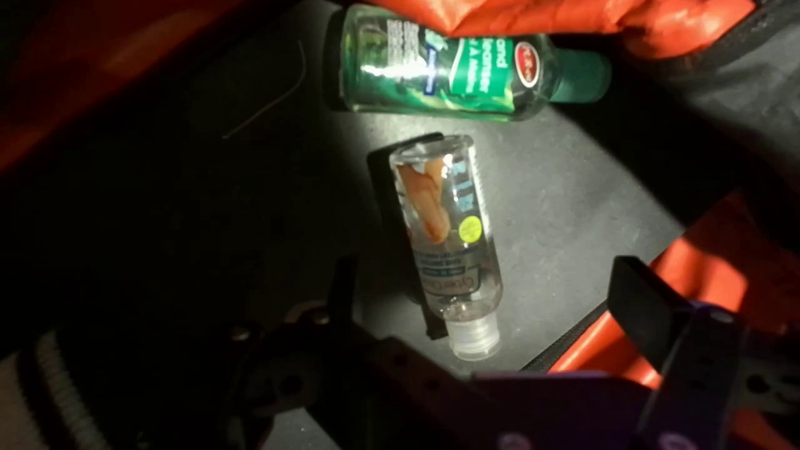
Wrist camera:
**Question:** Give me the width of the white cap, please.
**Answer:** 22 mm.

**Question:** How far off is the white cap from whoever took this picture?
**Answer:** 201 mm.

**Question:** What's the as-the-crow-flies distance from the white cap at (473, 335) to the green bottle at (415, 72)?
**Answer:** 113 mm.

